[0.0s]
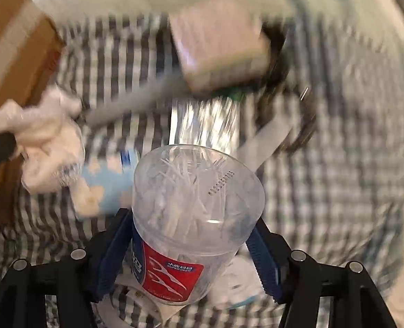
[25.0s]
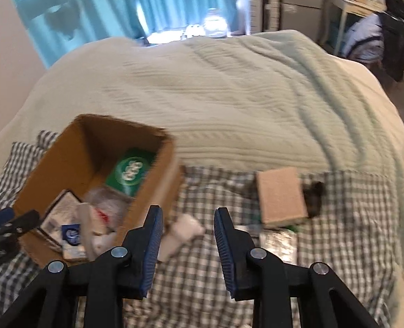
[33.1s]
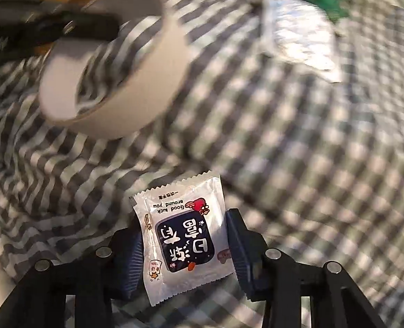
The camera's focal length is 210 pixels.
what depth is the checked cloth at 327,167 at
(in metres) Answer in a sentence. The checked cloth at 327,167 appears at a camera distance of 0.112 m.
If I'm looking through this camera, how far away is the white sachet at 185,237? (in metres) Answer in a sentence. The distance between the lens and the white sachet at 185,237 is 0.102 m.
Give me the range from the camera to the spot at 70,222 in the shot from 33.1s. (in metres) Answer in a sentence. The z-distance from the camera to the spot at 70,222 in the shot from 33.1s is 0.122 m.
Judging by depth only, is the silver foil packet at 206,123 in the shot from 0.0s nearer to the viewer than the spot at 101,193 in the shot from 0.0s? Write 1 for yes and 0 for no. 0
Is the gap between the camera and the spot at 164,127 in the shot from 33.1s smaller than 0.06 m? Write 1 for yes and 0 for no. 0
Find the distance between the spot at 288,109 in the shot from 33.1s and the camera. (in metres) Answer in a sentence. The spot at 288,109 in the shot from 33.1s is at a depth of 0.122 m.
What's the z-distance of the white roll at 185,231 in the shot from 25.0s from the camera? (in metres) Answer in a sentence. In camera coordinates, the white roll at 185,231 in the shot from 25.0s has a depth of 0.360 m.
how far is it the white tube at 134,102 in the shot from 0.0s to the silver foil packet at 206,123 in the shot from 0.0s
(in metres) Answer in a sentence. Going straight from the white tube at 134,102 in the shot from 0.0s to the silver foil packet at 206,123 in the shot from 0.0s covers 0.087 m.
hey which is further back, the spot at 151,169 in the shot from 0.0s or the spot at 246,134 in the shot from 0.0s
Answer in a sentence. As for the spot at 151,169 in the shot from 0.0s and the spot at 246,134 in the shot from 0.0s, the farther away is the spot at 246,134 in the shot from 0.0s.
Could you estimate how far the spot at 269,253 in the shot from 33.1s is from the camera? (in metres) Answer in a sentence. Relative to the camera, the spot at 269,253 in the shot from 33.1s sits at a depth of 0.076 m.
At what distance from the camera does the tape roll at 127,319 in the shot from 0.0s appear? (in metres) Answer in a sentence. Along the camera's viewing axis, the tape roll at 127,319 in the shot from 0.0s is 0.186 m out.
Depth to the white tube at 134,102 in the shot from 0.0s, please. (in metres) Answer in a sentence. The depth of the white tube at 134,102 in the shot from 0.0s is 0.227 m.
